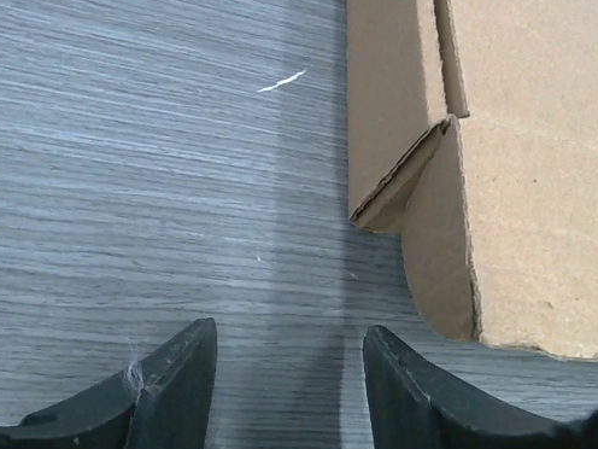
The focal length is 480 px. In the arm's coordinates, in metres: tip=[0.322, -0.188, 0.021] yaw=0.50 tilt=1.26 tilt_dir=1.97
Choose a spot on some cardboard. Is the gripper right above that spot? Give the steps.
Cardboard: at (528, 196)
Going straight down, the gripper lands at: (275, 337)
Error right in the image ≈ 0.047 m
Error up in the image ≈ 0.026 m
Image right, in the arm's axes = (cos(yaw), sin(yaw)) = (cos(0.50), sin(0.50)) = (0.878, 0.479)
Image up, in the arm's axes = (-sin(yaw), cos(yaw)) = (-0.479, 0.878)
Move = error right * image right + error up * image up = 0.047 * (0.878, 0.479) + 0.026 * (-0.479, 0.878) = (0.029, 0.045) m
Goal = tip + move = (0.322, -0.188) + (0.029, 0.045) = (0.351, -0.143) m
Length of the move = sqrt(0.029^2 + 0.045^2) = 0.054 m
Lined up (within 0.02 m)? 0.054 >= 0.02, so no
